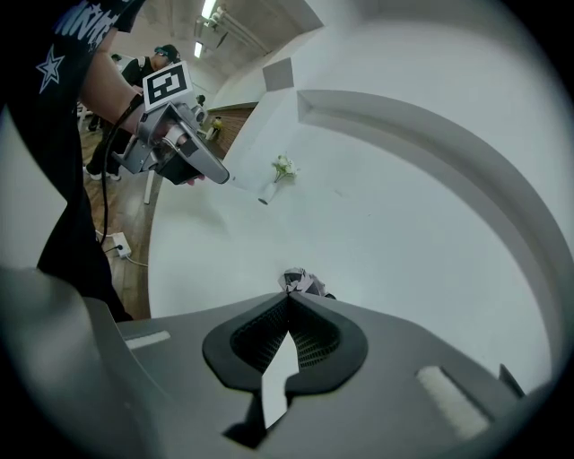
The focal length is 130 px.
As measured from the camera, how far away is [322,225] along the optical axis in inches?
24.39

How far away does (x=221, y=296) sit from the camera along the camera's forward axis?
22.8cm

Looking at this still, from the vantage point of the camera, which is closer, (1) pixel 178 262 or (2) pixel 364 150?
(1) pixel 178 262

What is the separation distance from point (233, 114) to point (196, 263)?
101.50 inches

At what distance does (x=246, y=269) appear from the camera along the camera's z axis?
322 mm

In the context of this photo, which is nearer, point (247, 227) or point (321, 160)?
point (247, 227)

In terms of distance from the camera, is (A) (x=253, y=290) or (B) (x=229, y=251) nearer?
(A) (x=253, y=290)

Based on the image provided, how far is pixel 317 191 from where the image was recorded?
0.658 meters

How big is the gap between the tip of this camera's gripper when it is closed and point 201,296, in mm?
194

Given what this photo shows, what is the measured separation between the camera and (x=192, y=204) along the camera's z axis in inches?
15.28

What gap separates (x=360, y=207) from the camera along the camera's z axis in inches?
20.47

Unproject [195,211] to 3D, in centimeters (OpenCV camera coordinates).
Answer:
(-28.9, -4.9, 37.7)

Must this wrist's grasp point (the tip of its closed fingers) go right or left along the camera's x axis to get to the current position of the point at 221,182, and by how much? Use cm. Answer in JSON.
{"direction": "left", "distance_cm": 9.0}

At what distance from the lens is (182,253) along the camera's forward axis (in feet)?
0.812

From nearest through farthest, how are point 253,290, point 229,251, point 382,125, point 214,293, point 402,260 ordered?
point 214,293, point 253,290, point 229,251, point 402,260, point 382,125

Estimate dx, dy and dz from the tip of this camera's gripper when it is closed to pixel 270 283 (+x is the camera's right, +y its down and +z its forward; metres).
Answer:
(-0.037, 0.092, 0.221)

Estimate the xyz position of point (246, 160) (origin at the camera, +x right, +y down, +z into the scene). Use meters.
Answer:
(-0.268, -0.431, 0.801)

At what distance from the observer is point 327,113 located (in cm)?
66.3

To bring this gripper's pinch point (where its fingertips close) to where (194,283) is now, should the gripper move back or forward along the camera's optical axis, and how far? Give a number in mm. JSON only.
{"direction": "forward", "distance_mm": 109}

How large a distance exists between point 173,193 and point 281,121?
2.503 feet

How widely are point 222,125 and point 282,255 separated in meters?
2.758

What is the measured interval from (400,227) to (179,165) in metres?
0.636

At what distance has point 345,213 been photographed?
55.7 centimetres

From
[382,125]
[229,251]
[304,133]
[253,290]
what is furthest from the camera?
[304,133]

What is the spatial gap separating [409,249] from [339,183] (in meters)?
0.400

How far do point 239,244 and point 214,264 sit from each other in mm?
113

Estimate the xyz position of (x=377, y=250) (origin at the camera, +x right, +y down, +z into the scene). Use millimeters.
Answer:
(340, 91, 458)
